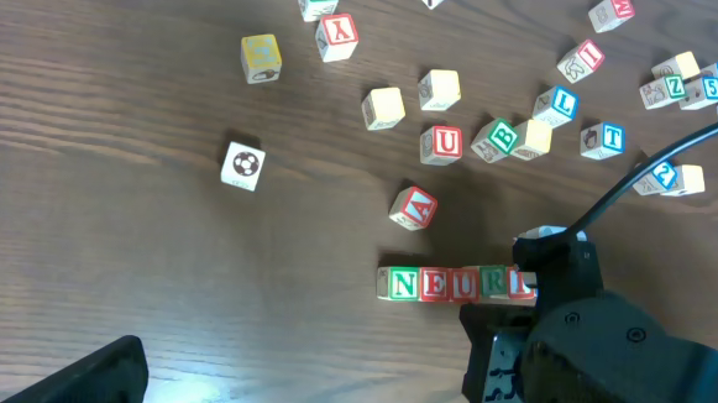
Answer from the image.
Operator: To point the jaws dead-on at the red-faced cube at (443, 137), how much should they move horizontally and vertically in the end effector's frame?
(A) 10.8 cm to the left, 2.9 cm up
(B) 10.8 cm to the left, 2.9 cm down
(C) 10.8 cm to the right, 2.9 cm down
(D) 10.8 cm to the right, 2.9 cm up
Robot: (C) 10.8 cm to the right, 2.9 cm down
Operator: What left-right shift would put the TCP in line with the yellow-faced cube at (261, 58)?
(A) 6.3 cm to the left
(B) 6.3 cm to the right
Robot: (A) 6.3 cm to the left
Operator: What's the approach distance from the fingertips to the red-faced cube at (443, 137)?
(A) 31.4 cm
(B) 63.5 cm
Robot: (A) 31.4 cm
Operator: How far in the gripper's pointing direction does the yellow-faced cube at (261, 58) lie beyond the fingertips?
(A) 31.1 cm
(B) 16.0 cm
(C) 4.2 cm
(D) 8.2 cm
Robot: (A) 31.1 cm
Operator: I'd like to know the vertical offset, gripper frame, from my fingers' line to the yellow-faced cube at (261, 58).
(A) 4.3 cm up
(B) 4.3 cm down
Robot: (A) 4.3 cm up
